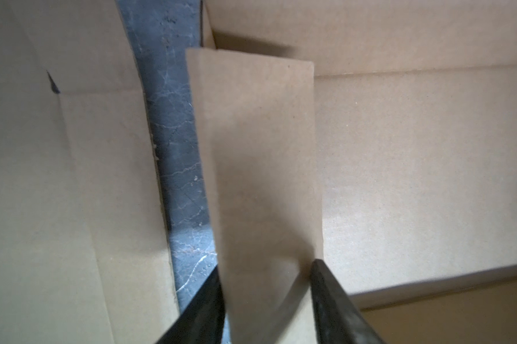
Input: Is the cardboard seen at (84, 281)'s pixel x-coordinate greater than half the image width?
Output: No
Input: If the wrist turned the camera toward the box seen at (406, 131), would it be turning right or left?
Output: Right
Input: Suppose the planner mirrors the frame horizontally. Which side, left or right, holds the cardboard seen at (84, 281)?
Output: Right
